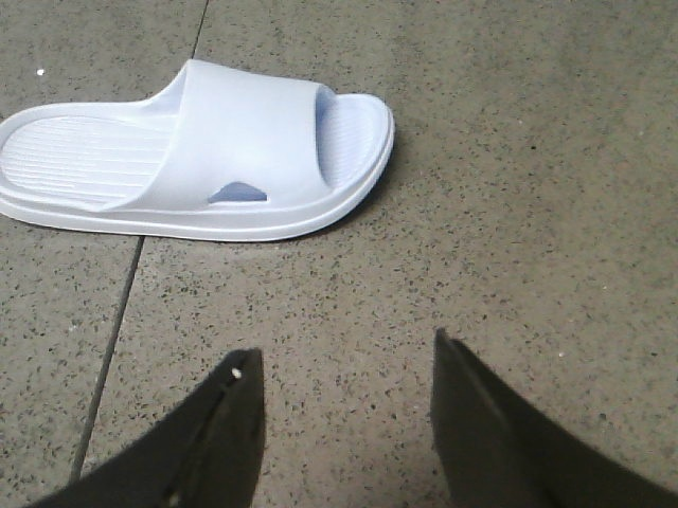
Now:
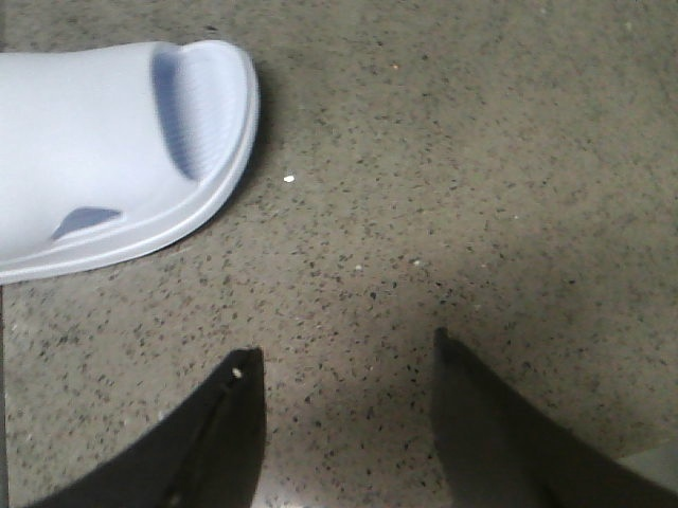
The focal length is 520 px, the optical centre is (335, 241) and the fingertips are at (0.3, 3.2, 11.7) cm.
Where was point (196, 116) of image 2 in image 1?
[338, 146]
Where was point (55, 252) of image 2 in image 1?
[205, 214]
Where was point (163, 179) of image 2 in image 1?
[306, 178]
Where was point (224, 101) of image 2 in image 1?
[363, 138]
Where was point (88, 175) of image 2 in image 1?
[253, 158]
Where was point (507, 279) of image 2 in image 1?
[593, 339]
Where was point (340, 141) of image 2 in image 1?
[451, 193]
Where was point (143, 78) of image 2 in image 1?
[307, 104]
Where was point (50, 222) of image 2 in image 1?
[212, 187]
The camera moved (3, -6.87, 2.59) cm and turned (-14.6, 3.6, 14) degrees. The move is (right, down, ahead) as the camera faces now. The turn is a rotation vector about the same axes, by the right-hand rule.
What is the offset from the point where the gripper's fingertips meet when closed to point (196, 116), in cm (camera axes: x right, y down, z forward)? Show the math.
In image 1: (338, 146)
Lens distortion: small
Without the rotation = (338, 146) rotated by (14.6, -3.6, -14) degrees = (262, 6)
Parallax in y = 6 − 116 = -110 px
Pixels from centre = 6 − 241 = -235 px
Depth = (focal length × move down − pixels from centre × move ahead) ÷ parallax = (520 × (-6.87) − (-235) × 2.59) ÷ (-110) = (-3572.4 − (-608.65)) ÷ (-110) = -2963.75 ÷ (-110) = 26.9 cm
Right of the camera = (x − centre x) × depth ÷ focal length = (196 − 335) × 26.9 ÷ 520 = -7.2 cm
Down from the camera = (y − centre y) × depth ÷ focal length = (116 − 241) × 26.9 ÷ 520 = -6.5 cm
From the fingertips = (right, down, depth) − fingertips = (-7.2, -6.5, 26.9) − (0.3, 3.2, 11.7) = (-7.5, -9.7, 15.2) cm
Between the fingers? no
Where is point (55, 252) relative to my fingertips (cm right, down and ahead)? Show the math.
In image 1: (205, 214)
Lens distortion: small
Without the rotation = (205, 214) rotated by (14.6, -3.6, -14) degrees = (144, 115)
Parallax in y = 115 − 252 = -137 px
Pixels from centre = 115 − 241 = -126 px
Depth = (focal length × move down − pixels from centre × move ahead) ÷ parallax = (520 × (-6.87) − (-126) × 2.59) ÷ (-137) = (-3572.4 − (-326.34)) ÷ (-137) = -3246.06 ÷ (-137) = 23.7 cm
Right of the camera = (x − centre x) × depth ÷ focal length = (55 − 335) × 23.7 ÷ 520 = -12.8 cm
Down from the camera = (y − centre y) × depth ÷ focal length = (252 − 241) × 23.7 ÷ 520 = 0.5 cm
From the fingertips = (right, down, depth) − fingertips = (-12.8, 0.5, 23.7) − (0.3, 3.2, 11.7) = (-13.1, -2.7, 12.0) cm
Between the fingers? no
